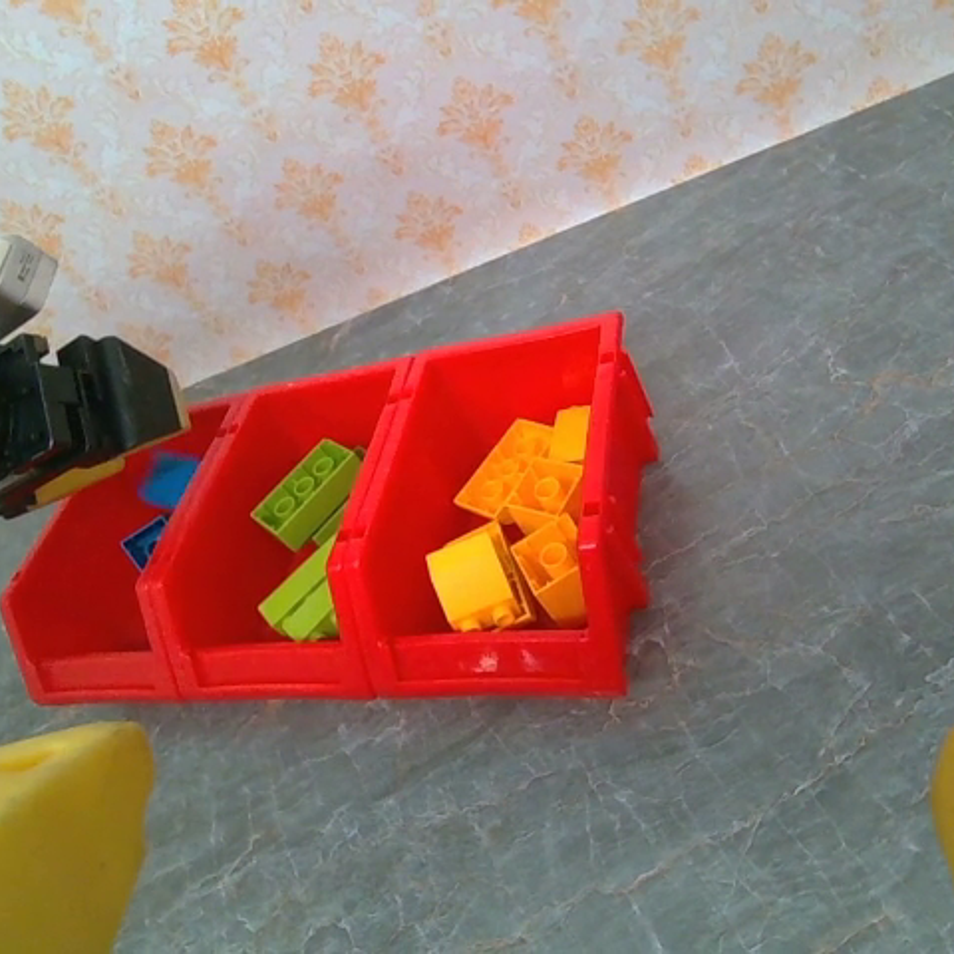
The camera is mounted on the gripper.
Distance from the end of the fingers to the tray near (x=495, y=662), please. No need to be exact. Reply in plain English.
The tray near (x=495, y=662) is 24 centimeters away.
